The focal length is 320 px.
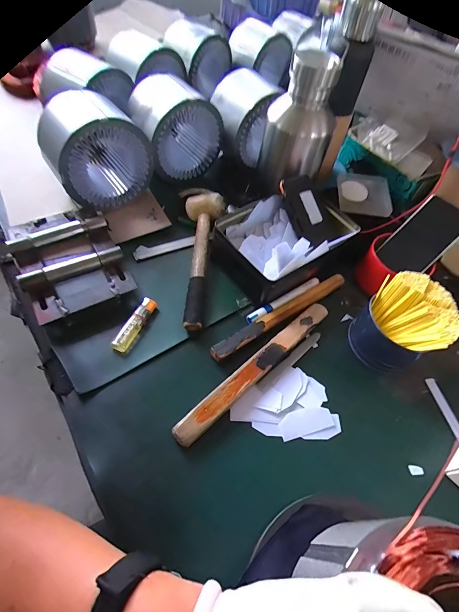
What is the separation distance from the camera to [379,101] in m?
0.745

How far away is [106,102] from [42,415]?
1.006m

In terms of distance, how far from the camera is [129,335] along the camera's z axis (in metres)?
0.441

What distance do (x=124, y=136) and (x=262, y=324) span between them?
38.1cm

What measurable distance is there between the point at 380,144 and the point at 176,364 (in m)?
0.629

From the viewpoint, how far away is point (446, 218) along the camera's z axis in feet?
1.706

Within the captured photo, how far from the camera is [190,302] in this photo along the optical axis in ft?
1.526

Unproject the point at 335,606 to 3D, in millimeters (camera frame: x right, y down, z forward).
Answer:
(57, 162, 174)

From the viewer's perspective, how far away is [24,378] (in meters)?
1.051

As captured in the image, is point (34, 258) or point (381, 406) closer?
point (381, 406)

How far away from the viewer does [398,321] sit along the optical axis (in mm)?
434

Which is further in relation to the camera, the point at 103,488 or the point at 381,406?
the point at 381,406

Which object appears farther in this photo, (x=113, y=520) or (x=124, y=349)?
(x=124, y=349)

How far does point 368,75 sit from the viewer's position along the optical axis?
705mm

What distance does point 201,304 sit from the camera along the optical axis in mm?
470

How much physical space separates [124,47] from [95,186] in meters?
0.327

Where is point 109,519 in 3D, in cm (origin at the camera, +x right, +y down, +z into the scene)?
(-12.7, 22.7, 34.4)

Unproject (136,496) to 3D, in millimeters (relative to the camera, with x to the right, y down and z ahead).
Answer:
(-100, 205, 348)

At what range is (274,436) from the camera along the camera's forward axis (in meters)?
0.394

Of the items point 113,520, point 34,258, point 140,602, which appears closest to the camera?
point 140,602

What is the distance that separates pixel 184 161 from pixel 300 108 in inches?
9.07

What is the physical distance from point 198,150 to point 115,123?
0.180m

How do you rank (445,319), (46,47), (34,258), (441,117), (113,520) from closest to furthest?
(113,520)
(445,319)
(34,258)
(441,117)
(46,47)
